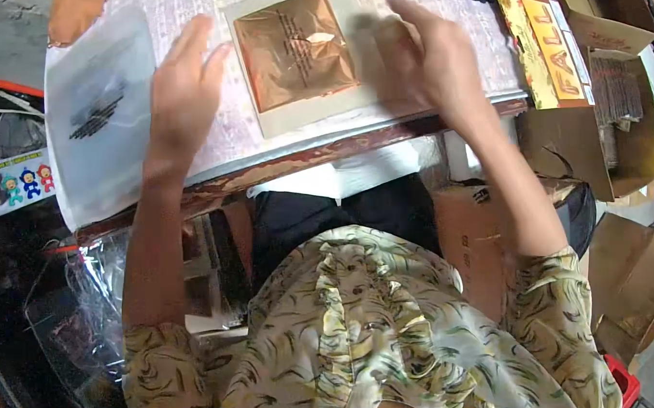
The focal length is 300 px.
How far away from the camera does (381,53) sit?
1.086 ft

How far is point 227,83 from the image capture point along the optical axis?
1.077 feet

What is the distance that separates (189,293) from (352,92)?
67.9 cm

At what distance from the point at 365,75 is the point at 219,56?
170 millimetres

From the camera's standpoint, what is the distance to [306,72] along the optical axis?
1.053 feet

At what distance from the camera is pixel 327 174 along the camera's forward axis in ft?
1.833

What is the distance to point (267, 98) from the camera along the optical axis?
0.329m

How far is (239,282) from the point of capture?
761 mm

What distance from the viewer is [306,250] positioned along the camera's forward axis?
1.544 feet

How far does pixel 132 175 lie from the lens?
314mm

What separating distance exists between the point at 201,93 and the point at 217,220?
1.900ft

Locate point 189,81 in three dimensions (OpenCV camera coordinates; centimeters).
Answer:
(-12.6, -11.5, 23.9)

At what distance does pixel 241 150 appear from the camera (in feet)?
1.085

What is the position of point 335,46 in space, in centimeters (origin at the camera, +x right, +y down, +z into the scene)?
(1.3, -18.8, 32.0)

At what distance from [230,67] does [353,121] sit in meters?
0.167

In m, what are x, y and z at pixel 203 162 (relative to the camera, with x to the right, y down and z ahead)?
(-0.146, -0.050, 0.330)
